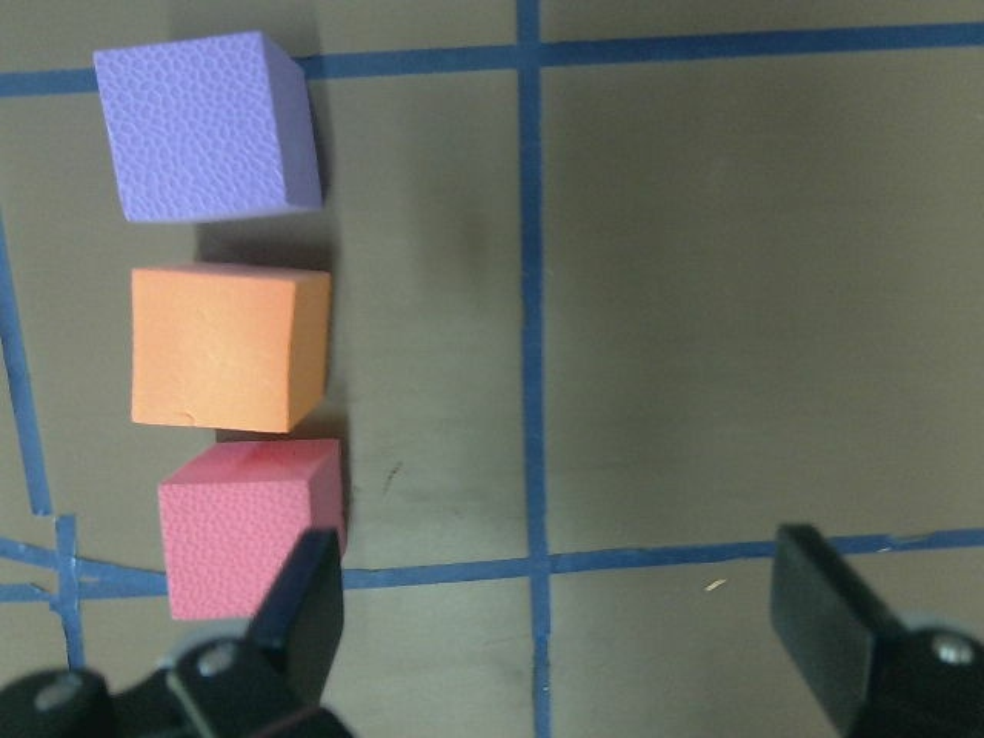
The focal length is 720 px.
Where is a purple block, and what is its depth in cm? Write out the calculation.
Position in the image: (206, 114)
Opposite edges: (196, 40), (219, 219)
Apparent span = sqrt((219 - 196)**2 + (219 - 40)**2) = 180 px
Real span ~ 6.0 cm
Distance from the camera = focal length * real span / apparent span = 720 * 6.0 / 180 = 24.0 cm
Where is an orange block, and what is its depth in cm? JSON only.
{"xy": [231, 337], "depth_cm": 26.9}
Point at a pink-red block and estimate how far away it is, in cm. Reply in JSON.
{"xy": [237, 506], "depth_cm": 29.0}
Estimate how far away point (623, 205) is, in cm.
32.2
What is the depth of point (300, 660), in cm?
11.5
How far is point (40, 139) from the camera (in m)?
0.310
